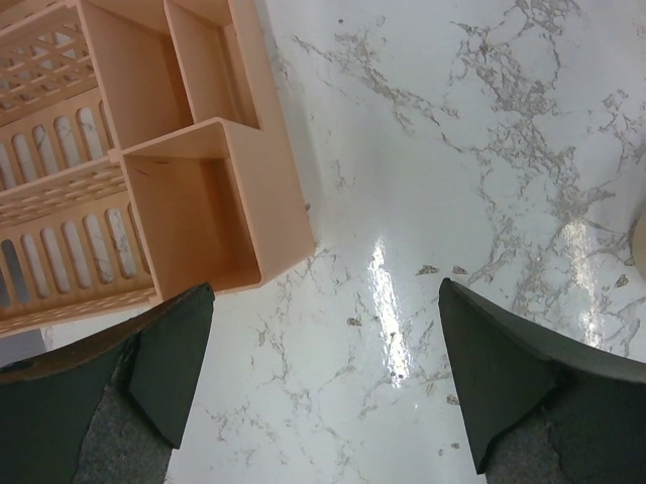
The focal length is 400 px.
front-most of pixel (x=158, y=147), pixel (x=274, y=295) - Pixel (x=158, y=147)
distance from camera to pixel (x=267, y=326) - 29.6 cm
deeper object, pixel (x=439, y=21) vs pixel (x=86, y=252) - Pixel (x=86, y=252)
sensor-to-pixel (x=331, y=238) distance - 27.4 cm
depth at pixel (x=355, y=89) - 25.5 cm
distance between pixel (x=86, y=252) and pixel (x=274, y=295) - 16.7 cm
